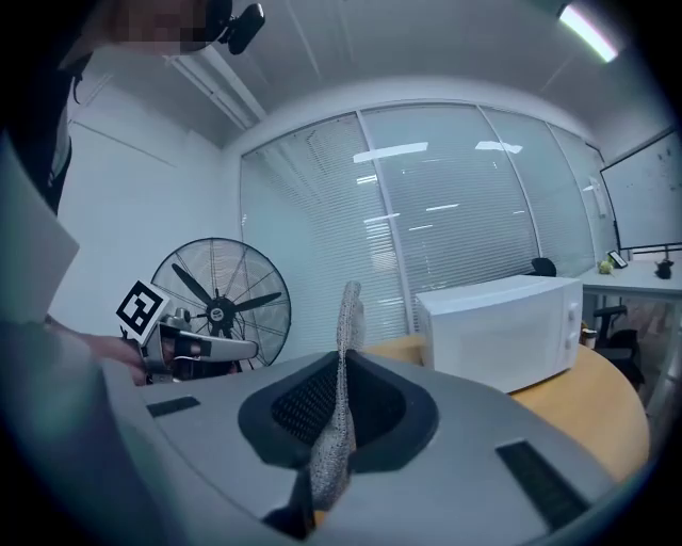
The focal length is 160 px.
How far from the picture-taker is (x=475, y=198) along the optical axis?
79.1 centimetres

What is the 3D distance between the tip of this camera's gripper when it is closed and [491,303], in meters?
0.339

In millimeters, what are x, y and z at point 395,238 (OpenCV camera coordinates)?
(310, -201, 903)

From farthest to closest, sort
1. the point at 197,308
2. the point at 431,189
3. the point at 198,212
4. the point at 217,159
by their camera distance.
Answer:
1. the point at 217,159
2. the point at 198,212
3. the point at 431,189
4. the point at 197,308

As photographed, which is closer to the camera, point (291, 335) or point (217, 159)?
point (291, 335)

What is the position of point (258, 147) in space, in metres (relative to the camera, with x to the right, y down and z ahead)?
(-0.743, -1.102, 1.111)

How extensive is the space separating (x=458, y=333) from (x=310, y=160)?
1.287 m

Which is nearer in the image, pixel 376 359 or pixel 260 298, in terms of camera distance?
pixel 376 359

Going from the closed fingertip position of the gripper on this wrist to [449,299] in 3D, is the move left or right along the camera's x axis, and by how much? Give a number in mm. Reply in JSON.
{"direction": "right", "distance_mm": 281}

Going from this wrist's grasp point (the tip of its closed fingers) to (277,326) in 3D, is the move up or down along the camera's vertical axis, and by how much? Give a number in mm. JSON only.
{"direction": "down", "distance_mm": 242}

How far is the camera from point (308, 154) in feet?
3.361

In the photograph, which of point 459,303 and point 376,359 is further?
point 459,303

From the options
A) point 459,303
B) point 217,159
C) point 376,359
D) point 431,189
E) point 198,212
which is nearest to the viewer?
point 376,359

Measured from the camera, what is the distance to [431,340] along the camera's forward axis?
0.996ft

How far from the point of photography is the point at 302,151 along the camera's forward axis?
40.79 inches

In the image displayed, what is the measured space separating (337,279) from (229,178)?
4.446 ft

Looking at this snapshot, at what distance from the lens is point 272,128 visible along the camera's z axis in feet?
3.566

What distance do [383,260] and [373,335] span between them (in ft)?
1.496

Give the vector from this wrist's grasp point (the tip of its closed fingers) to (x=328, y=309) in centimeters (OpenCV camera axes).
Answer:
(-8.1, 18.0, 88.6)

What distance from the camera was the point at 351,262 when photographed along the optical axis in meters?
0.965

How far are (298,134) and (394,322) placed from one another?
61.89 inches

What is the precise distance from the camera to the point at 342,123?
977mm

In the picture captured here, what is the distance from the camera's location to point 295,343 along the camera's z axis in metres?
1.036

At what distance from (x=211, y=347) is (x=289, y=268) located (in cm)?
92.8

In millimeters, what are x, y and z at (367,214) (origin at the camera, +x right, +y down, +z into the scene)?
(148, -353, 942)

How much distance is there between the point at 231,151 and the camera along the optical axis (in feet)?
3.871

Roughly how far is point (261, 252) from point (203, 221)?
628 millimetres
